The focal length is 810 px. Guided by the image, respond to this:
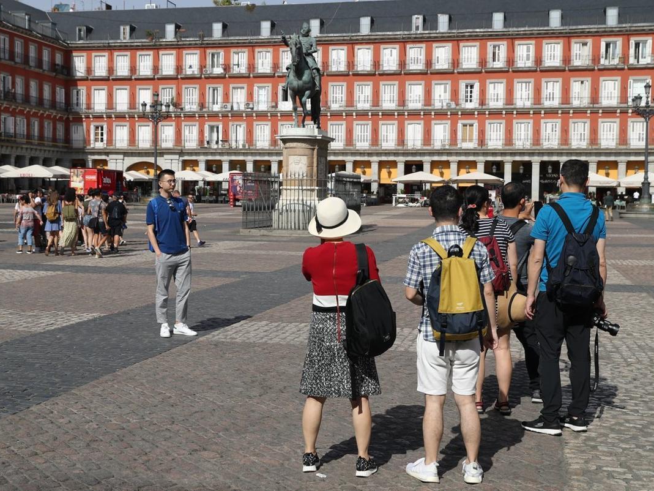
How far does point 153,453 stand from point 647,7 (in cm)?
6468

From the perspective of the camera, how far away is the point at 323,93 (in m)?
66.2

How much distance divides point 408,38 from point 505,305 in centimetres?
6015

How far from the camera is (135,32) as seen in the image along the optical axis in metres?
69.6

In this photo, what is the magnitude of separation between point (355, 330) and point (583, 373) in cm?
189

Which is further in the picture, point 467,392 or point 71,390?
point 71,390

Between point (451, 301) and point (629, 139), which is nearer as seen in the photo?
point (451, 301)

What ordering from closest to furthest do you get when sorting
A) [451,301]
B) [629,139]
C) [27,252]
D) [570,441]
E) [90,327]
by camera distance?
[451,301] < [570,441] < [90,327] < [27,252] < [629,139]

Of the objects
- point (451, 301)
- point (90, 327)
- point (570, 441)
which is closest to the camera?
point (451, 301)

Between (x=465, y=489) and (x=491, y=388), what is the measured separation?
2242mm

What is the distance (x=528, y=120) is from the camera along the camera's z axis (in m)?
62.1

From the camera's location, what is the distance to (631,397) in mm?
6251

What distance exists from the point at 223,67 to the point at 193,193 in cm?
1187

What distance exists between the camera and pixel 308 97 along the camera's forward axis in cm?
2513

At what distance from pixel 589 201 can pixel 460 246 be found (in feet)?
4.64

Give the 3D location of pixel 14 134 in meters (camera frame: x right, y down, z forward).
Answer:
(-24.13, -8.52, 62.66)

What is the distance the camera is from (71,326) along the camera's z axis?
30.0 feet

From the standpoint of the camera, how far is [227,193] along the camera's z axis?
65.7 meters

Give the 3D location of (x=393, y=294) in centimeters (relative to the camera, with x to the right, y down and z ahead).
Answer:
(98, 73, 1195)

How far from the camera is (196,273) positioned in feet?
47.7

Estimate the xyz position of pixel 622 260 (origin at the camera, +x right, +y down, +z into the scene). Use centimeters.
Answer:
(638, 32, 1742)

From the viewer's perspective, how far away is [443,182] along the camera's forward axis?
184ft

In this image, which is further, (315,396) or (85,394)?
(85,394)
